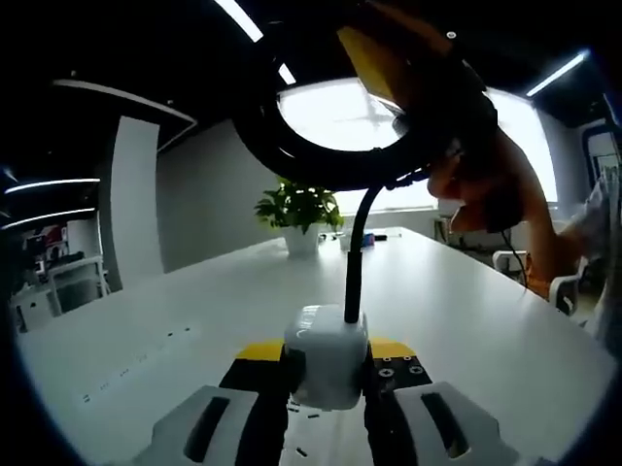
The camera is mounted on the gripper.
Compute the depth of the spot at pixel (266, 179) in camera coordinates. Tell me briefly.

232.1 cm from the camera.

please estimate depth for the spot at pixel (254, 297)
Tell me briefly.

Depth: 41.6 cm.

Which one is farther, camera-wise: the spot at pixel (179, 263) or the spot at pixel (351, 357)? Answer in a sentence.

I think the spot at pixel (179, 263).

how far away is the spot at pixel (376, 186) from the camera in this shot
Tell me briefly.

Roughly 7.4 cm from the viewpoint.

The spot at pixel (236, 154) is it farther from camera than the spot at pixel (447, 372)? Return a boolean.

true

